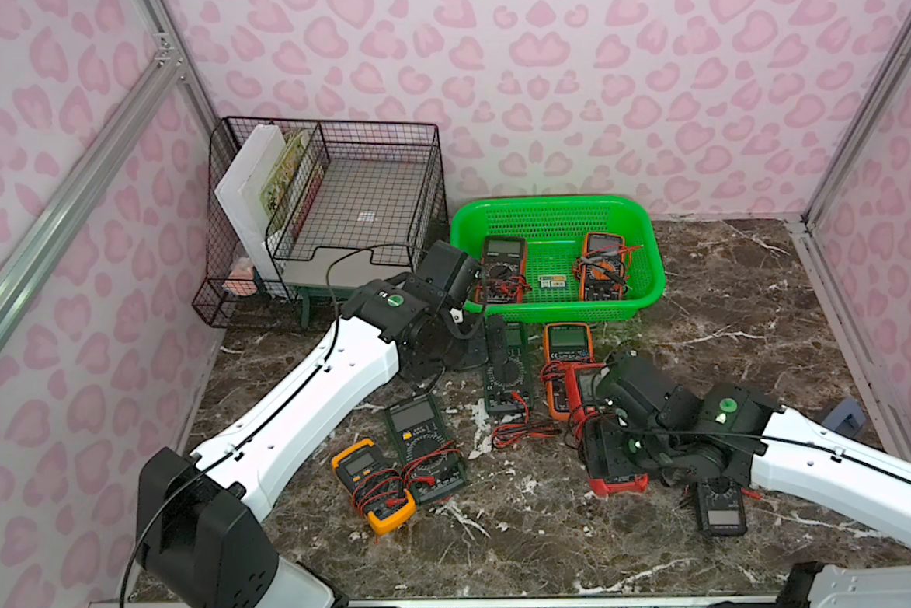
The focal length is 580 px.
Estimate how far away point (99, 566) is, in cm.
80.2
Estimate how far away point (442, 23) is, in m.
0.954
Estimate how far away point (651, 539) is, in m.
0.830
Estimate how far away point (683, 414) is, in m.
0.587
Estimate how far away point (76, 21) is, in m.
0.761
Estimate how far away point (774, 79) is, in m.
1.026
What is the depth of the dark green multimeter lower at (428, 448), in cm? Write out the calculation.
Edges: (399, 456), (458, 440)
True size ≈ 9.2 cm
Size in the image = √((458 - 399)² + (456 - 440)²) = 61 px
Distance = focal length × true size / size in the image = 580 × 9.2 / 61 = 87.5 cm
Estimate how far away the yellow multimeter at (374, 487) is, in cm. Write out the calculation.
Edges: (347, 448), (402, 526)
True size ≈ 14.6 cm
Size in the image = √((402 - 347)² + (526 - 448)²) = 95 px
Distance = focal length × true size / size in the image = 580 × 14.6 / 95 = 89.1 cm
